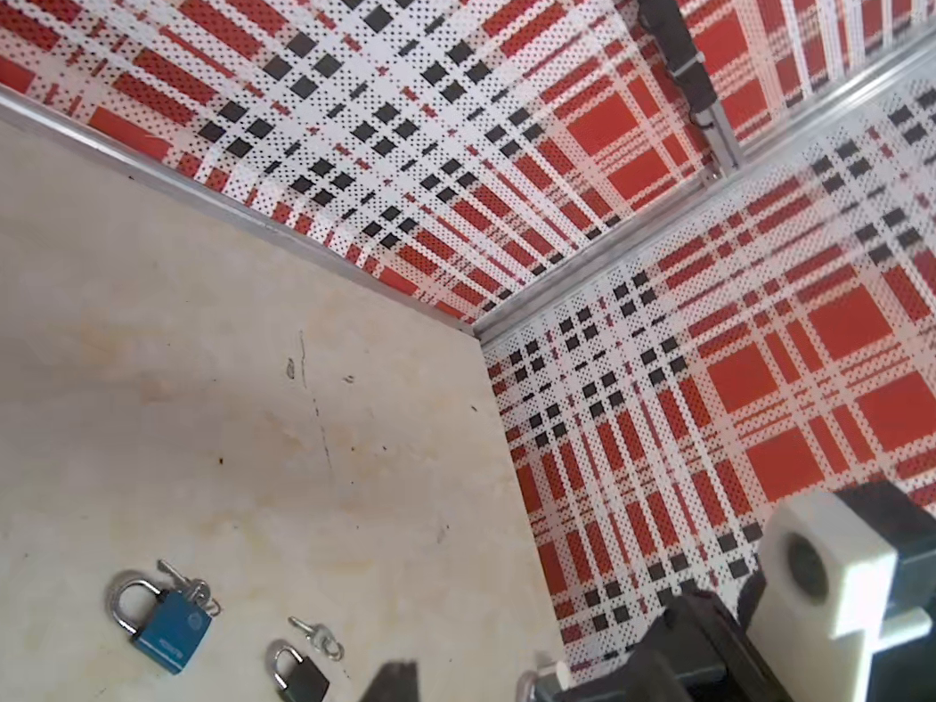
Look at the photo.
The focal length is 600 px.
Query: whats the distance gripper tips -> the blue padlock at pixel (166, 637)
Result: 0.382 meters.
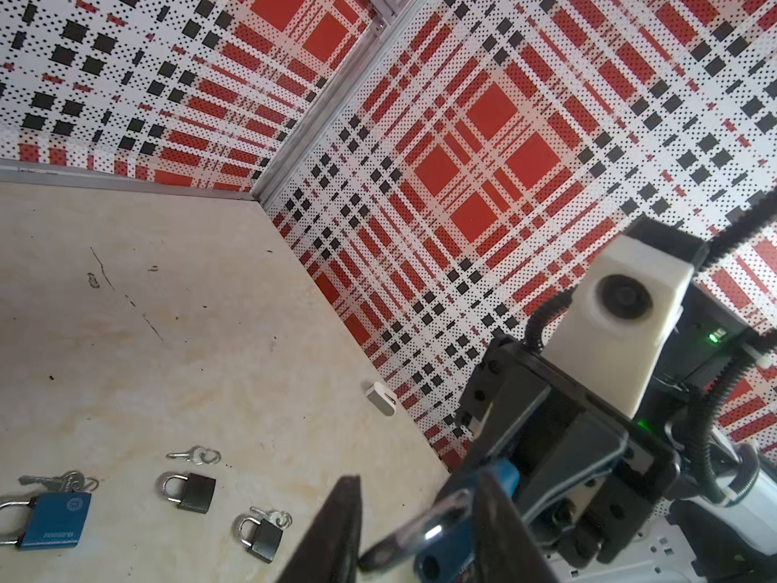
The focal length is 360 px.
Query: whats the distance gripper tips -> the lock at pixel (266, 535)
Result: 0.405 meters.
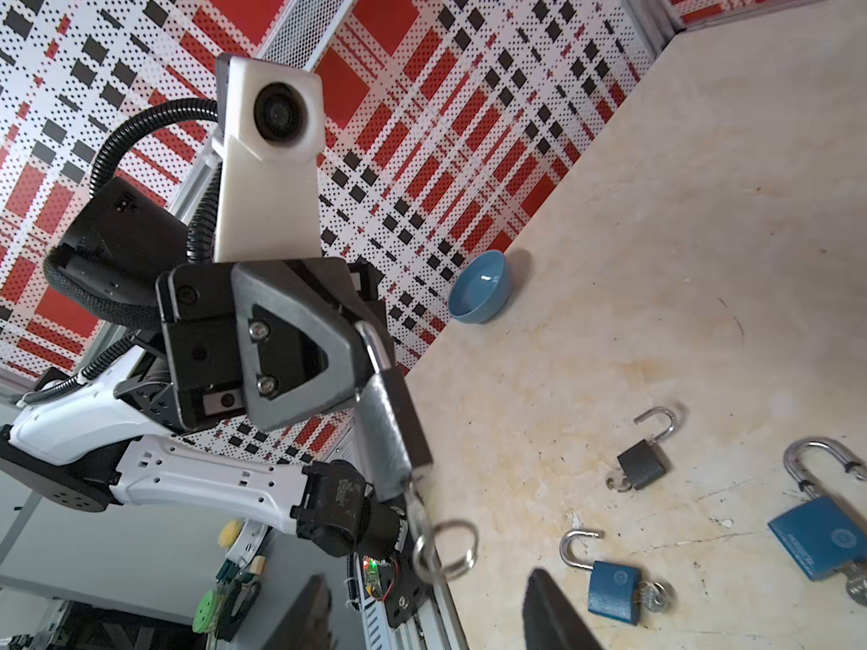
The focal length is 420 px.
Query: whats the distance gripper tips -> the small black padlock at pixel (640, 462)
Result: 0.320 meters.
